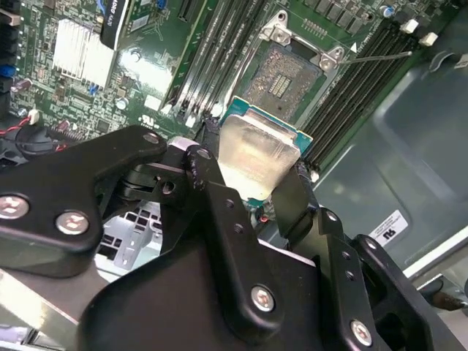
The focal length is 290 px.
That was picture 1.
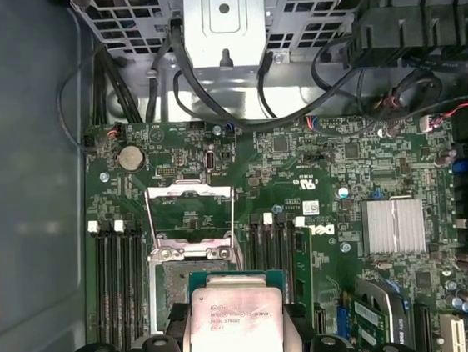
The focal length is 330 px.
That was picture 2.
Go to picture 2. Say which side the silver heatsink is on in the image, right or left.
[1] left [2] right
2
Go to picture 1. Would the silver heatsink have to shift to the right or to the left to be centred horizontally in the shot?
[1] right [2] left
1
